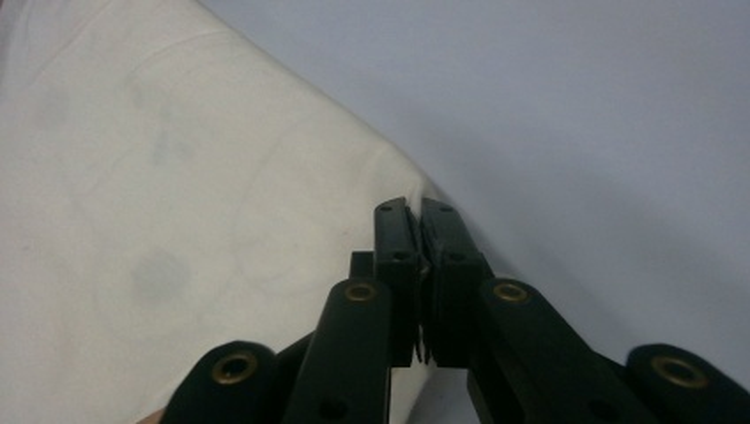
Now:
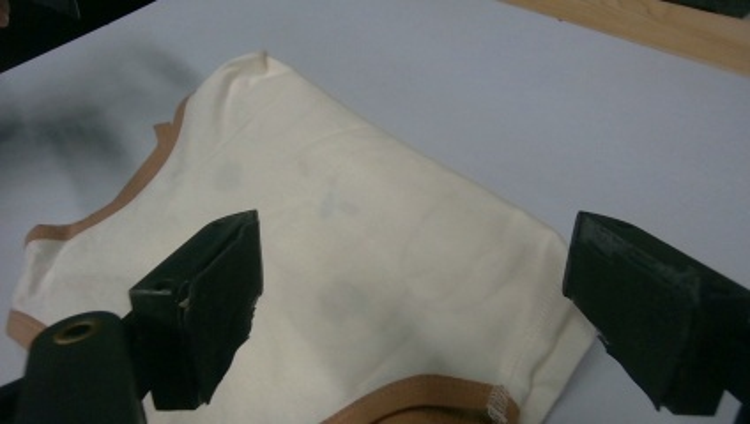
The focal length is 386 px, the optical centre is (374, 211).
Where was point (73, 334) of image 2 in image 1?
on the gripper
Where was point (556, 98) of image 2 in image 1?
out of view
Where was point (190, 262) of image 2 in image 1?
on the gripper
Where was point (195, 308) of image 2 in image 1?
on the gripper
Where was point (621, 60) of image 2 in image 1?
out of view
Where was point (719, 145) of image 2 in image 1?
out of view
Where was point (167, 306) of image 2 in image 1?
on the gripper
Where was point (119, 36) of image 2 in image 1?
out of view
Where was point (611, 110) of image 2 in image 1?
out of view
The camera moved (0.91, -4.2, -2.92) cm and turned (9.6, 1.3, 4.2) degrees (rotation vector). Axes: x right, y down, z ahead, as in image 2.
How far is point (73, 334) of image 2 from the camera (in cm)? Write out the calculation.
Match in image 1: it moves with the camera, so can't triangulate
Depth by eye ≈ 6.1 cm
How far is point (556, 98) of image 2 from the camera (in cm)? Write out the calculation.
Match in image 1: out of view, so can't triangulate
Depth by eye ≈ 24.2 cm
